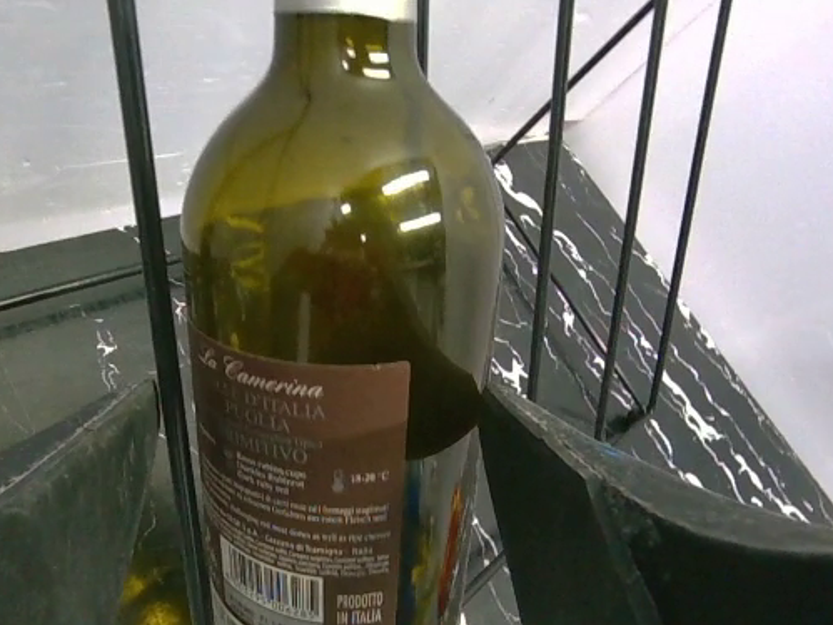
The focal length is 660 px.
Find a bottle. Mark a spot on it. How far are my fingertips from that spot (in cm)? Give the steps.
Where the fingertips would meet: at (316, 399), depth: about 14.9 cm
Bottle: at (343, 221), depth: about 11.5 cm
Ahead = object depth - fingertip depth = 11.5 - 14.9 = -3.4 cm
Right of the fingertips: about 0.5 cm
Down from the fingertips: about -3.5 cm
Total distance = sqrt(ahead^2 + right^2 + down^2) = sqrt((-3.4)^2 + 0.5^2 + (-3.5)^2) = 4.9 cm
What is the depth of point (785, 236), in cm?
50.7
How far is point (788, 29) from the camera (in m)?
0.479
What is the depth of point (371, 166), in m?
0.117
